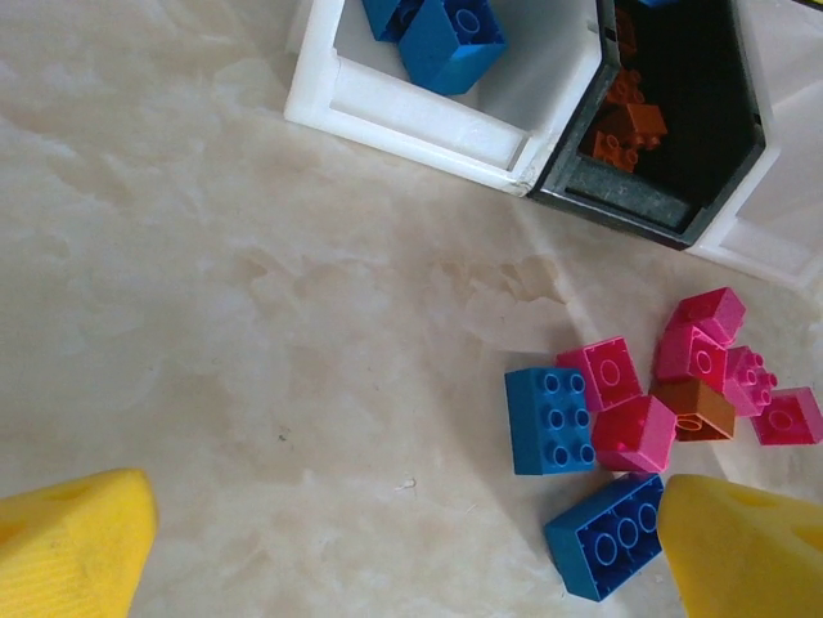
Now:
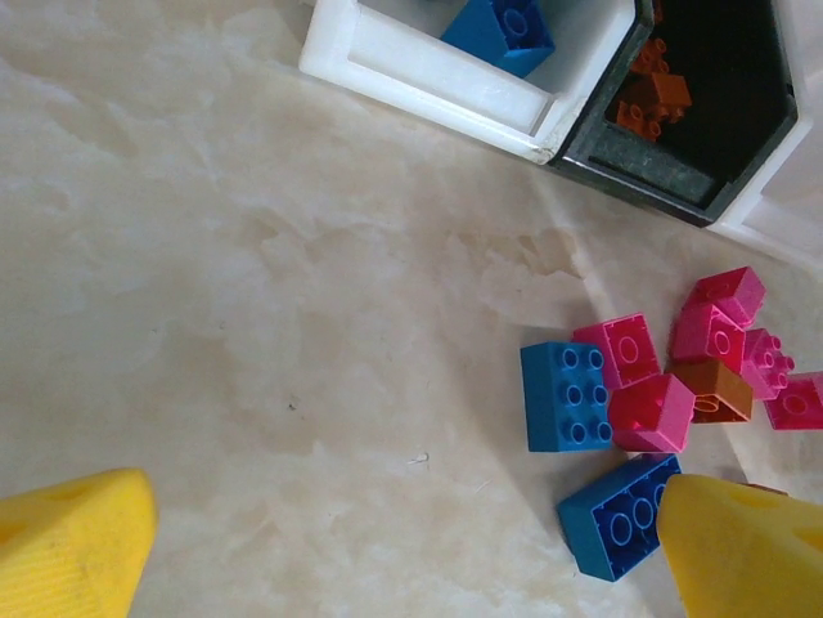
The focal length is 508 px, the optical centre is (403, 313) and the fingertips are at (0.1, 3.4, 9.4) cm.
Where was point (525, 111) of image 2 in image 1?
[501, 148]
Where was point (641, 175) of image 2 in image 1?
[617, 204]
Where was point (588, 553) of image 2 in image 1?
[575, 574]
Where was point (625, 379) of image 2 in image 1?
[607, 401]
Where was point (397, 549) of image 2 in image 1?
[387, 574]
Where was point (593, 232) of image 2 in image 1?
[575, 258]
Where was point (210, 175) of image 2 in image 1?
[201, 219]
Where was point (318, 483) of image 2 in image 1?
[308, 511]
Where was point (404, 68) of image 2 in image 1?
[384, 114]
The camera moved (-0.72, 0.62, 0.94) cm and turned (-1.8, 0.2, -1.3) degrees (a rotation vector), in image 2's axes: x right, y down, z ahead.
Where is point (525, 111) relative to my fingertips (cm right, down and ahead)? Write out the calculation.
In image 1: (501, 148)
Lens distortion: small
Without the rotation = (501, 148) rotated by (1.8, -0.2, 1.3) degrees = (504, 133)
Disparity in y = 133 - 111 = 22 px
Pixels from centre = 133 - 313 = -180 px
Depth = (focal length · move down - pixels from centre · move ahead) / disparity = (508 · 0.62 - (-180) · 0.94) / 22 = (314.96 - (-169.2)) / 22 = 484.16 / 22 = 22.0 cm
Right of the camera = (x - centre x) · depth / focal length = (525 - 403) · 22.0 / 508 = 5.3 cm
Down from the camera = (y - centre y) · depth / focal length = (111 - 313) · 22.0 / 508 = -8.7 cm
Offset = (right, down, depth) - fingertips = (5.3, -8.7, 22.0) - (0.1, 3.4, 9.4) = (5.2, -12.1, 12.6) cm
If I closed now, would that point be between the fingertips? no
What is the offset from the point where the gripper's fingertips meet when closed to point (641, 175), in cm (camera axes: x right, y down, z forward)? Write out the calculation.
In image 1: (617, 204)
Lens distortion: small
Without the rotation = (617, 204) rotated by (1.8, -0.2, 1.3) degrees = (619, 192)
Disparity in x = 619 - 641 = -22 px
Pixels from centre = 619 - 403 = 216 px
Depth = (focal length · move right - pixels from centre · move ahead) / disparity = (508 · (-0.72) - 216 · 0.94) / (-22) = (-365.76 - 203.04) / (-22) = -568.8 / (-22) = 25.9 cm
Right of the camera ≈ 12.3 cm
Down from the camera ≈ -7.1 cm
Offset = (right, down, depth) - fingertips = (12.3, -7.1, 25.9) - (0.1, 3.4, 9.4) = (12.2, -10.5, 16.5) cm
If I closed now, would that point be between the fingertips? no
